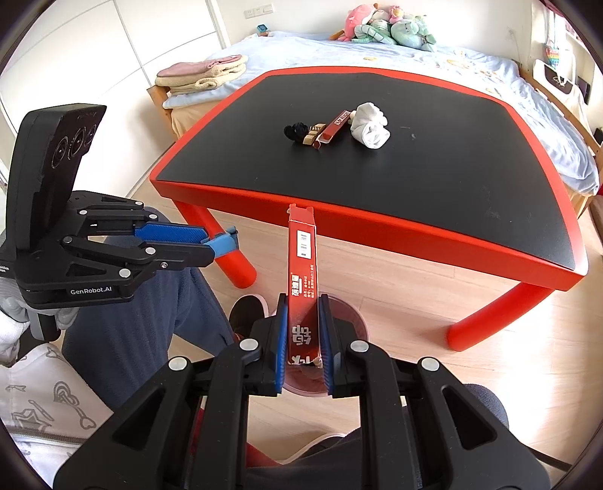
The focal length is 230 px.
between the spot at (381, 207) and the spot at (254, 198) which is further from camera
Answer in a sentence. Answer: Ranking the spot at (381, 207) and the spot at (254, 198) by depth, the farther comes out as the spot at (254, 198).
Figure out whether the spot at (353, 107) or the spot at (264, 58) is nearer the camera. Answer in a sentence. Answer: Measured from the camera, the closer of the spot at (264, 58) and the spot at (353, 107) is the spot at (353, 107).
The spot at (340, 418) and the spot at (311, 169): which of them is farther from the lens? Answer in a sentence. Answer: For the spot at (340, 418) versus the spot at (311, 169), the deeper object is the spot at (340, 418).
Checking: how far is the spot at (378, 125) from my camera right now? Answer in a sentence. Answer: Looking through the camera, the spot at (378, 125) is about 24 cm away.
